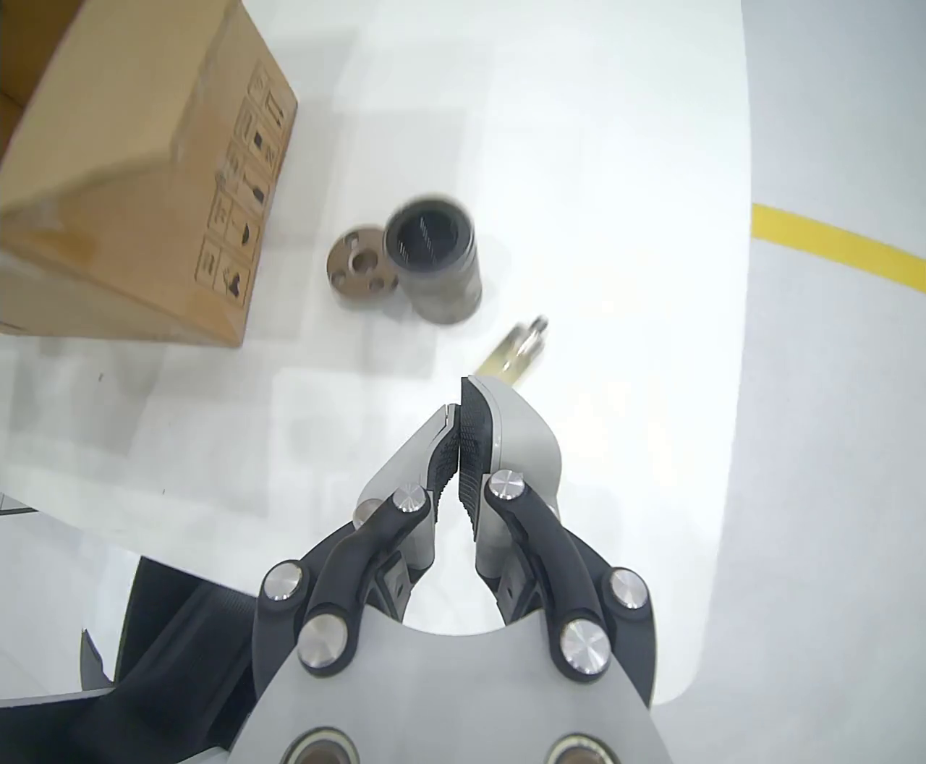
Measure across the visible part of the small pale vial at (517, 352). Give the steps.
Physical size ~ 2.6 cm
Opposite edges: (502, 339), (531, 364)
Size in pixels = sqrt((531 - 502)**2 + (364 - 339)**2) = 38 px
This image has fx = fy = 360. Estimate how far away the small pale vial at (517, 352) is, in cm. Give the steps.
Depth = focal length * physical size / size in pixels = 360 * 2.6 / 38 = 24.6 cm
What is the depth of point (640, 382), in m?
0.236
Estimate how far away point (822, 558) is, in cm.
71.6
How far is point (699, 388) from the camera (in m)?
0.230
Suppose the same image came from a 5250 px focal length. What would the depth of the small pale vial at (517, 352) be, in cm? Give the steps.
Depth = focal length * physical size / size in pixels = 5250 * 2.6 / 38 = 359.2 cm
